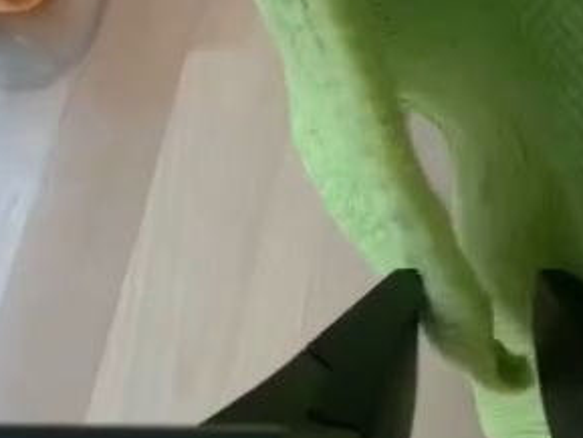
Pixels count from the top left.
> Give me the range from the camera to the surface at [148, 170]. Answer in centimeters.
24.1
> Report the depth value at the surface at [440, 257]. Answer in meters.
0.092
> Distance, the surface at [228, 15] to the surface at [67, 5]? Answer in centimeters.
7.5
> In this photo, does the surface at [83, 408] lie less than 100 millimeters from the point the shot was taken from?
Nope
